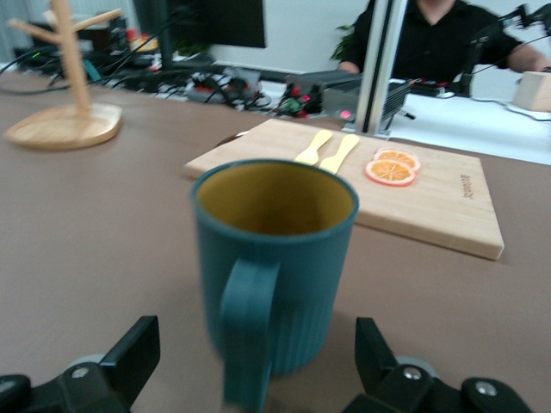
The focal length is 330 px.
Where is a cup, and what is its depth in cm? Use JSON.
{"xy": [274, 218], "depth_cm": 21.1}
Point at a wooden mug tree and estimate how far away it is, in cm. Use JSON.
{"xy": [84, 124], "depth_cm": 50.7}
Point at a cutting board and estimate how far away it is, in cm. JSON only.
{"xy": [444, 210], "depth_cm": 33.1}
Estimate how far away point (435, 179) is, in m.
0.396
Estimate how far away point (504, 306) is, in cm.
24.0
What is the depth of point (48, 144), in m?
0.432
